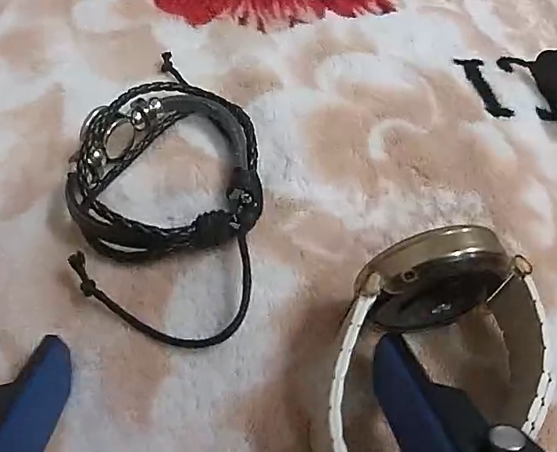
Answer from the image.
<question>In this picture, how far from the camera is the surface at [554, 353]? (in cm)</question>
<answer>12.4 cm.</answer>
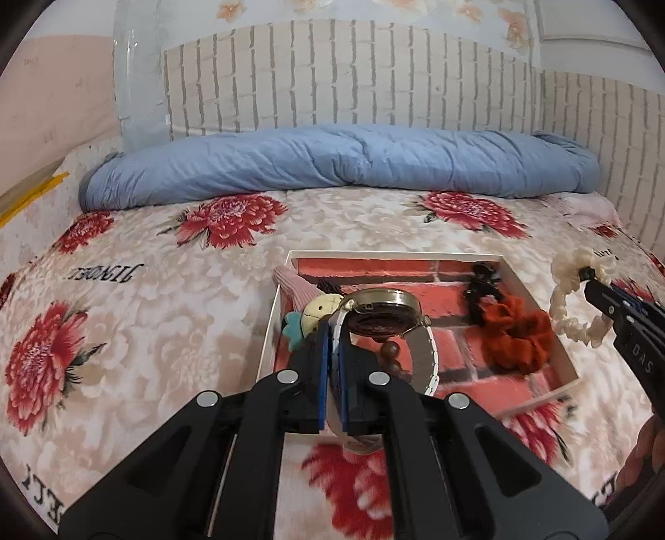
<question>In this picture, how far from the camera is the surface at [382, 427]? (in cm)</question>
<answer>6.2 cm.</answer>
